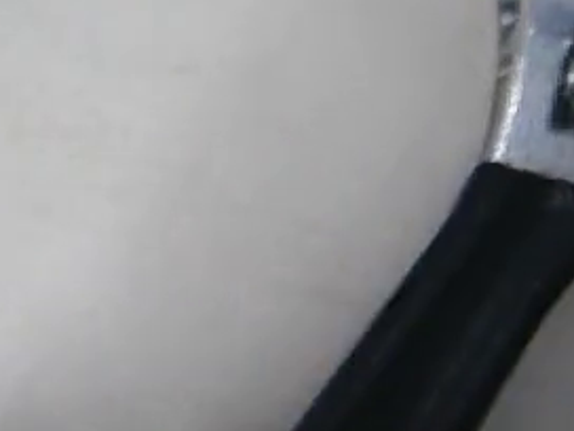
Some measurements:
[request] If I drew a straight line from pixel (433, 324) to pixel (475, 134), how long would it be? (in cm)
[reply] 3.1 cm or so.
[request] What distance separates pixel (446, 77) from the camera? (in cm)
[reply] Looks like 16.5 cm.
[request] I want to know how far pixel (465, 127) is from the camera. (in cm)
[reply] Approximately 16.2 cm.
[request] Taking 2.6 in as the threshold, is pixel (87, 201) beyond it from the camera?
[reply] yes
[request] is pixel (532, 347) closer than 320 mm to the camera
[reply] yes
